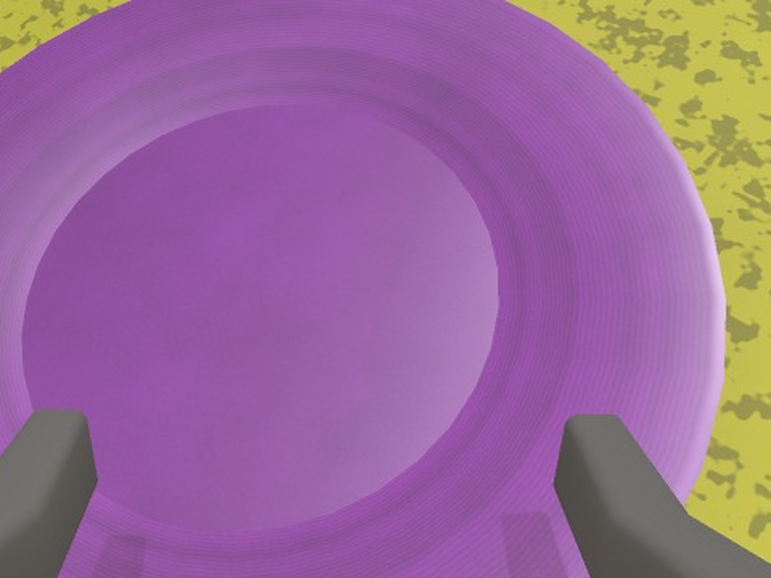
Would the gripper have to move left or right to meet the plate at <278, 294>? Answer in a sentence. To reach the plate at <278, 294>, the hand has to go left.
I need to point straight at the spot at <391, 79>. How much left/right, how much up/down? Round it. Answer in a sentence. In the plane normal to the approach direction, the tool must move to align with the spot at <391, 79> by 2cm right and 3cm up.
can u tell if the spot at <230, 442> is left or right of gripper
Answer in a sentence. To bring the tool in line with the spot at <230, 442>, nudge it left.
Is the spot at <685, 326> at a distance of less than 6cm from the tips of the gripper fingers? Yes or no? No.
